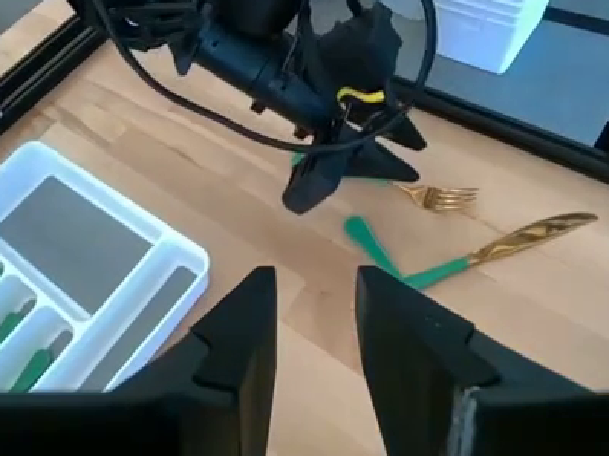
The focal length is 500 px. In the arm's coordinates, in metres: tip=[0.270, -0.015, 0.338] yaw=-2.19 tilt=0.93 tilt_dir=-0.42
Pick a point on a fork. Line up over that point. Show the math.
Fork: pixel (438, 196)
Going straight down, the gripper lands at: (396, 444)
Offset right in the picture ≈ 0.068 m
Offset up in the picture ≈ 0.230 m
Picture right, in the arm's axes = (cos(yaw), sin(yaw)) = (cos(-2.19), sin(-2.19)) = (-0.580, -0.814)
Picture up, in the arm's axes = (-sin(yaw), cos(yaw)) = (0.814, -0.580)
Move = offset right · picture right + offset up · picture up = 0.068 · (-0.580, -0.814) + 0.230 · (0.814, -0.580) = (0.148, -0.189) m
Target = tip + move = (0.270, -0.015) + (0.148, -0.189) = (0.418, -0.204) m
Length of the move = √(0.148² + (-0.189)²) = 0.240 m
Already lined up (within 0.02 m)? 0.240 ≥ 0.02, so no
